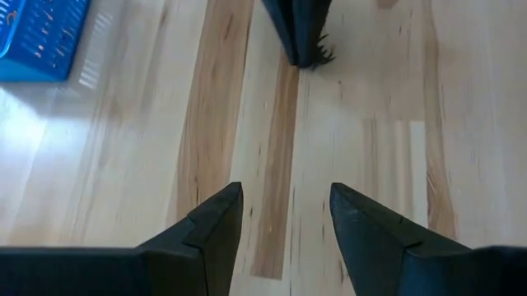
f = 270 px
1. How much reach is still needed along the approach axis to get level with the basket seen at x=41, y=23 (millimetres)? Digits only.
140
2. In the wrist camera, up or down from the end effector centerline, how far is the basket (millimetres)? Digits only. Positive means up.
79
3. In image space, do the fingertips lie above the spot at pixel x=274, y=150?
no
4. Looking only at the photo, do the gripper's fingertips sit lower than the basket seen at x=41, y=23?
yes
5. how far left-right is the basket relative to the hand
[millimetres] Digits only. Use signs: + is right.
-193
